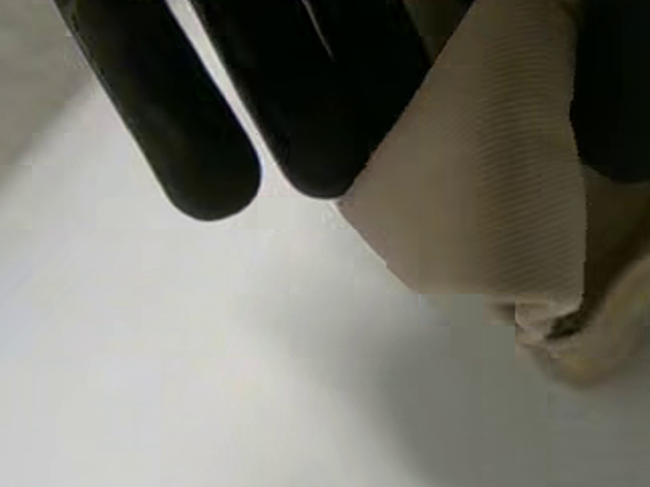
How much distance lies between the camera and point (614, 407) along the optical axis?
0.230 metres

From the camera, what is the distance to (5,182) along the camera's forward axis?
2.046ft

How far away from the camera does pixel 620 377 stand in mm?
234

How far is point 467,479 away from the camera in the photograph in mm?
242

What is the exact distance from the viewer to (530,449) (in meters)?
0.237

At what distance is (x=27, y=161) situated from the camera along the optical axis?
61.9cm

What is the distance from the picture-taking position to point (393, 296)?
0.995ft
